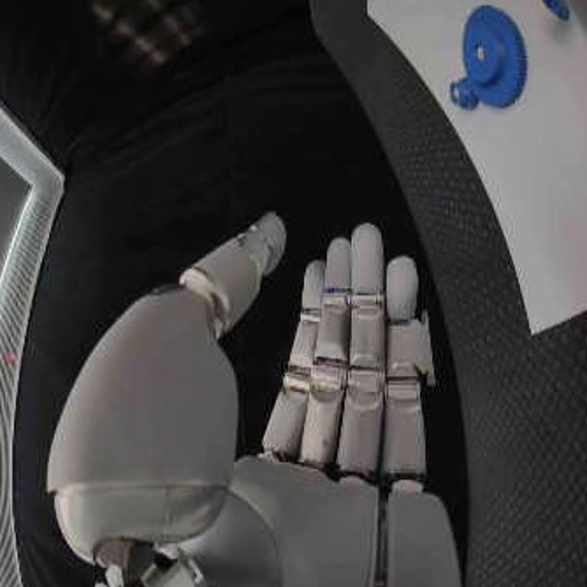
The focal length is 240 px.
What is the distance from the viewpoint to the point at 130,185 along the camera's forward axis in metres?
0.94

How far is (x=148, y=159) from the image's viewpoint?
0.97 meters

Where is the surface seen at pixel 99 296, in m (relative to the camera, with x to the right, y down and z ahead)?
(-0.804, -0.009, 0.769)

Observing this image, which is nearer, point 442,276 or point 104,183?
point 442,276

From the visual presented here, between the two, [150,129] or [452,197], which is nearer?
[452,197]

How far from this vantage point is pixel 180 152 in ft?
3.02

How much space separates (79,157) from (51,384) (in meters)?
1.25

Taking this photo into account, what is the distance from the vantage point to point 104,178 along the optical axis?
40.46 inches

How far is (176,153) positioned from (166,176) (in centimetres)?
11.8

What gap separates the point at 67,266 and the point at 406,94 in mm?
1481

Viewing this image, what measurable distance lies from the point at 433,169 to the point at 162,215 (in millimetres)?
872

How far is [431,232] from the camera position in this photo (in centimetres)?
29.0

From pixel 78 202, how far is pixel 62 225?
172 mm

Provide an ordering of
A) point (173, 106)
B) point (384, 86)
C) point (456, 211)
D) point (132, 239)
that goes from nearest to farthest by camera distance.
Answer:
1. point (456, 211)
2. point (384, 86)
3. point (132, 239)
4. point (173, 106)

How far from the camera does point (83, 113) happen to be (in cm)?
89.6

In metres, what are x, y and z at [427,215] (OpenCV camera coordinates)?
(0.181, -0.085, 0.291)

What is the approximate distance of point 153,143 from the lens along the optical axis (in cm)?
100.6

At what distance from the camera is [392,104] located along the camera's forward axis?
30.3 centimetres

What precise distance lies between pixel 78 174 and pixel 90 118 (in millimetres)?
391

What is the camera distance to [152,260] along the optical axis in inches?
29.74

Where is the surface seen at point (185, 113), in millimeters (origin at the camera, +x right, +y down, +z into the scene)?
(-515, -757, 1005)

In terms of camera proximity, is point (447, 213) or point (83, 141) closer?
point (447, 213)

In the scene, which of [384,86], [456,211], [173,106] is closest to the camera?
[456,211]
